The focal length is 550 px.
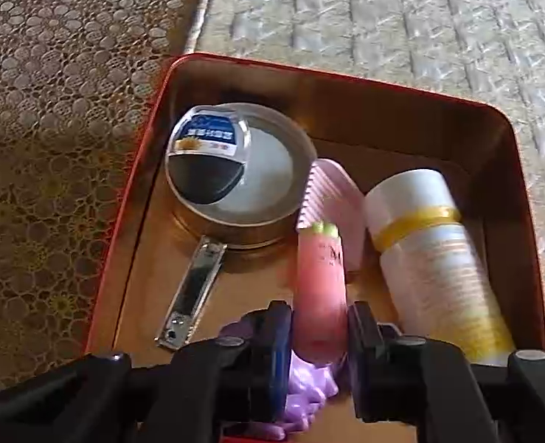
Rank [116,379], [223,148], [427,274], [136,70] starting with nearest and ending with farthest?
[116,379], [427,274], [223,148], [136,70]

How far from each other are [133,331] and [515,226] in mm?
190

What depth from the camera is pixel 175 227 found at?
281mm

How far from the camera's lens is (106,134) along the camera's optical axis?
12.68 inches

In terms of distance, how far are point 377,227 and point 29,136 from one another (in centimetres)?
21.4

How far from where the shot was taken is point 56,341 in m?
0.254

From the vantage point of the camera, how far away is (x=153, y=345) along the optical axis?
251 millimetres

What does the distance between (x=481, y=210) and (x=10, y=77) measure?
31.3 cm

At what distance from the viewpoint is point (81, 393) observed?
3.15 inches

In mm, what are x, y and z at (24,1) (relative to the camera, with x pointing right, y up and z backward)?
(-198, 167, -379)

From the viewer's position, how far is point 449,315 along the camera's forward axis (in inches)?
8.80

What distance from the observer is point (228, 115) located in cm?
27.5

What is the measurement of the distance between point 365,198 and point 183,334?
10.9 centimetres

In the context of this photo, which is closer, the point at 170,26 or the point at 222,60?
the point at 222,60

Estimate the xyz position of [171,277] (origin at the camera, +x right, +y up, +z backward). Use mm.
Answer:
(-50, -28, -269)

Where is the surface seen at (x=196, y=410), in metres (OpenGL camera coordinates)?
(-0.011, -0.027, -0.075)

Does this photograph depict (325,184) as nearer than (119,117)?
Yes

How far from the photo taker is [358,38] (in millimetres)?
386

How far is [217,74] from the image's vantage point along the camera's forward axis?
27.9 cm

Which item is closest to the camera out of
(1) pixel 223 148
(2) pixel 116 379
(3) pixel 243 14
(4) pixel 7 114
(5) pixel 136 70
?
(2) pixel 116 379

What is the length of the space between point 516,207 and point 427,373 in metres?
0.194

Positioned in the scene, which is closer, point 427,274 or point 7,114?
point 427,274

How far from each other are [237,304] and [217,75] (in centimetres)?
11.7
